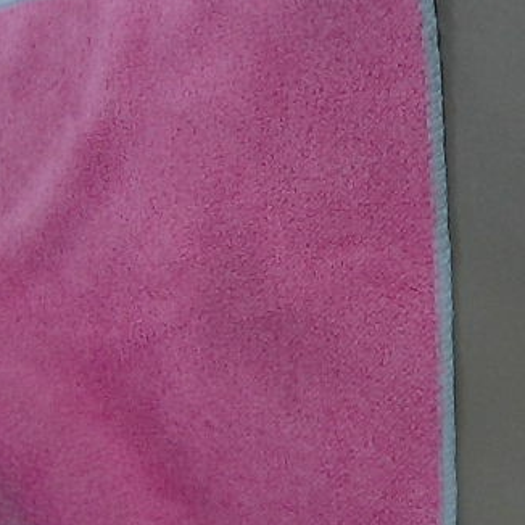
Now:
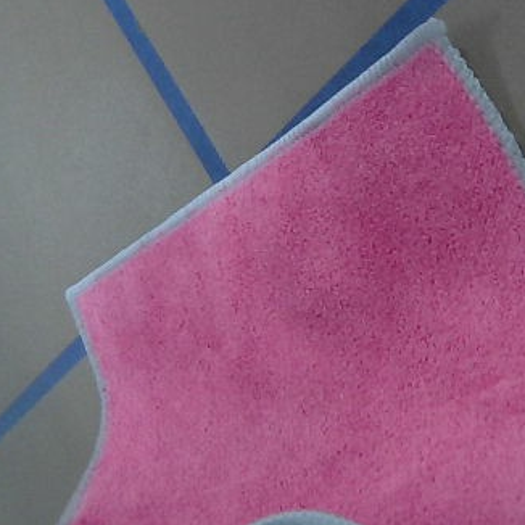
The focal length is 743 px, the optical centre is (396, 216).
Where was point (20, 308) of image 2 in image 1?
out of view
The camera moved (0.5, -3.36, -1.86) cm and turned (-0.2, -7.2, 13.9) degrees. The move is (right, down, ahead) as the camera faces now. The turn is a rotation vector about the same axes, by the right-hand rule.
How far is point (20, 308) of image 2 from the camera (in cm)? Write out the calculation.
Same point in image 1: out of view, so can't triangulate
Estimated depth ≈ 41.0 cm
